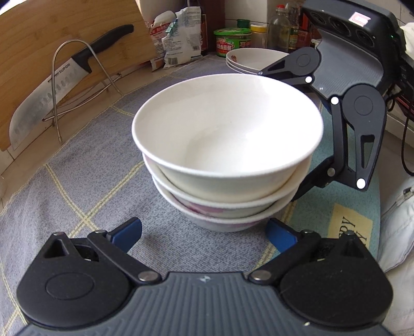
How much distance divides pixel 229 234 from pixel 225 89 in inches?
4.67

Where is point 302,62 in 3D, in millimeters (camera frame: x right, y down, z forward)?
(104, -119, 162)

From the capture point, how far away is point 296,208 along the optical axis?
163 millimetres

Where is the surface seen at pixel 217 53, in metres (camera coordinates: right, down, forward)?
(0.035, -0.342, 0.473)

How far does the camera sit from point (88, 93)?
356 mm

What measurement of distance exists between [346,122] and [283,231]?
109 mm

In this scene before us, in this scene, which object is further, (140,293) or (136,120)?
(136,120)

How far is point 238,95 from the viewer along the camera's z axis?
0.15 meters

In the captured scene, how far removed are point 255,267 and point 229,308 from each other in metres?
0.10

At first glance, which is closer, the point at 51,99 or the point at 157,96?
the point at 157,96

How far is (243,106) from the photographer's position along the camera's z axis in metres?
0.15

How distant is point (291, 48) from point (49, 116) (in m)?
0.71

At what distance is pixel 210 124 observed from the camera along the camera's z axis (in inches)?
6.15

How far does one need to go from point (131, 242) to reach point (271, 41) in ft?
2.00

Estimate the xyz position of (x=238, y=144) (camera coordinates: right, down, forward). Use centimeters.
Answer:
(2.7, -2.4, 15.2)

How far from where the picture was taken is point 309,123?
0.10 m

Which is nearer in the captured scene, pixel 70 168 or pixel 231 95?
pixel 231 95

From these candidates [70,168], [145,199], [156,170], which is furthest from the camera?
[70,168]

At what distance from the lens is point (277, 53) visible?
1.208 feet

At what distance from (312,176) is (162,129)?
12.6 centimetres

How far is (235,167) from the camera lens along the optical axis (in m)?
0.14

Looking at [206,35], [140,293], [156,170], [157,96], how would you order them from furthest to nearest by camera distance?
[206,35], [157,96], [156,170], [140,293]

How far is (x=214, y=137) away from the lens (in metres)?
0.16
